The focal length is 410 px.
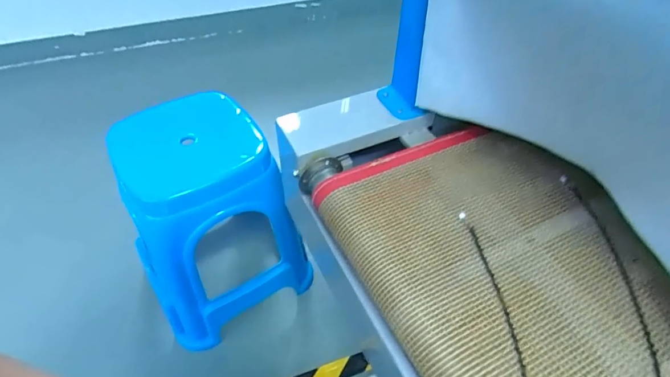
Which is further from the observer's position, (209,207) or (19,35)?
(19,35)

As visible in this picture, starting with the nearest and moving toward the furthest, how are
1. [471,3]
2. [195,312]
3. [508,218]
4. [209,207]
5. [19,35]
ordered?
[508,218] → [471,3] → [209,207] → [195,312] → [19,35]

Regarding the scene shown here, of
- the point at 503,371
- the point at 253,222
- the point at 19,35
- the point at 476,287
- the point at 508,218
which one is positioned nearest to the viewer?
the point at 503,371

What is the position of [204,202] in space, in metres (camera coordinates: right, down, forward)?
(-0.228, 0.024, 0.719)

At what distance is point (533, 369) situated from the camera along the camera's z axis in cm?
36.9

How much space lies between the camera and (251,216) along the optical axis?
3.376ft

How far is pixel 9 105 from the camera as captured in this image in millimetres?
1790

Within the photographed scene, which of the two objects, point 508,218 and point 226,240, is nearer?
point 508,218

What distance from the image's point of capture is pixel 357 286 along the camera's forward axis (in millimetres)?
466

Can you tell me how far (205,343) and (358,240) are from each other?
2.084 feet

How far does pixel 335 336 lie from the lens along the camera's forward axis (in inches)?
40.60

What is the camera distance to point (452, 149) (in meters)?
0.558

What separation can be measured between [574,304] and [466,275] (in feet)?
0.358

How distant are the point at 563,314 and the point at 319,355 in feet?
2.425

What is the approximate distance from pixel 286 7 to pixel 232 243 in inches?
52.30

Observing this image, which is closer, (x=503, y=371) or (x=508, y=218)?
(x=503, y=371)

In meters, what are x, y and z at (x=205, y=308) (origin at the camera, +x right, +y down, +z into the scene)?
(-0.276, 0.256, 0.876)

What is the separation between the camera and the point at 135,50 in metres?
1.807

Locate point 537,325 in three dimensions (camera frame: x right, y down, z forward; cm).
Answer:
(19.7, 13.3, 39.9)

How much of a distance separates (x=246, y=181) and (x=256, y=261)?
36.8 centimetres

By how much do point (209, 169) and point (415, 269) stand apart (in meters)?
0.487

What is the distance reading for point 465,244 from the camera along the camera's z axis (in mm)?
457

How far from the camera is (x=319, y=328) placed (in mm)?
1049
